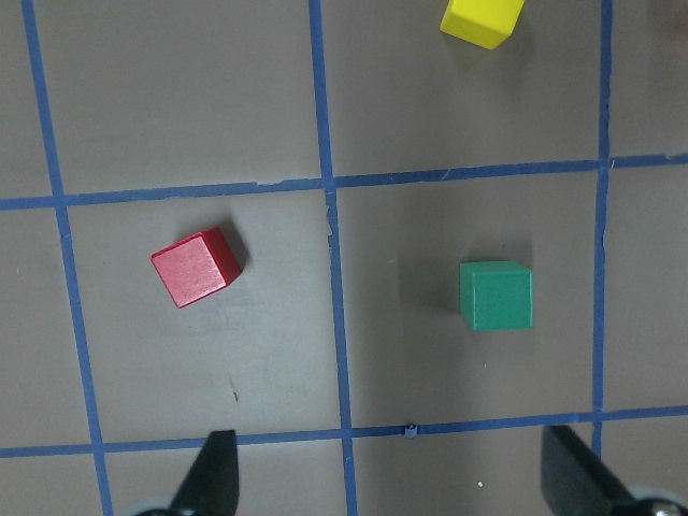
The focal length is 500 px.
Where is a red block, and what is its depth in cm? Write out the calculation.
Pixel: (199, 266)
Edge pixels: (164, 283), (230, 250)
Size in pixels = √((230 − 164)² + (283 − 250)²) = 74 px
Real size ≈ 6.2 cm
Depth = focal length × real size / size in pixels = 500 × 6.2 / 74 = 41.9 cm
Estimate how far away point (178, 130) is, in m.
0.43
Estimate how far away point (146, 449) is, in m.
0.48
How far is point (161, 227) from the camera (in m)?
0.45
